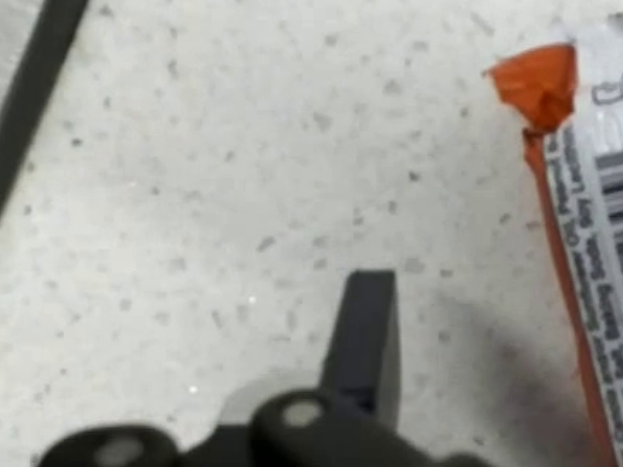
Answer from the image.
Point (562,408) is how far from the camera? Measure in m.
About 0.186 m.
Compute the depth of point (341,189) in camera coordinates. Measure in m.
About 0.190 m.
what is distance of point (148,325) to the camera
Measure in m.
About 0.208 m.
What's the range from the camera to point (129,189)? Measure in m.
About 0.202 m.
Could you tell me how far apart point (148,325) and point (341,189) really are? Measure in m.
About 0.048 m.
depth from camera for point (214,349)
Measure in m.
About 0.205 m.
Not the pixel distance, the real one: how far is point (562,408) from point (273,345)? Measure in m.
About 0.056 m.
